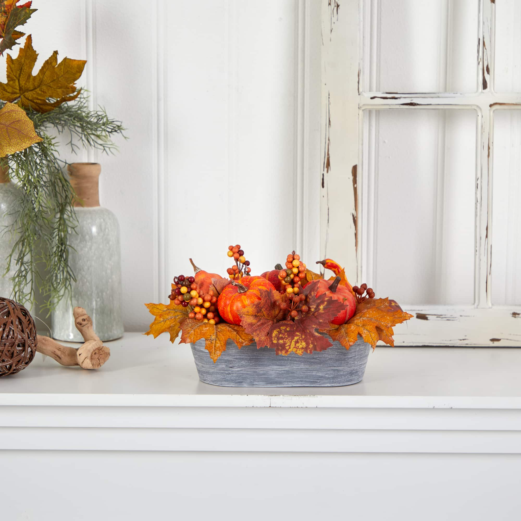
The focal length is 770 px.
Actual length of the whitewashed ceramic planter, please. In centimetres, please. Just the number.
Answer: 19.6
Would you mind estimating how wide the driftwood piece is, in centimetres? Just the number.
Answer: 9.0
distance from the whitewashed ceramic planter at (282,366) to the orange pumpkin at (240,297), in centimetres? Just the number.
Answer: 9.7
How much distance separates the camera from the driftwood piece, in centimetres? Just the number.
Answer: 96.5
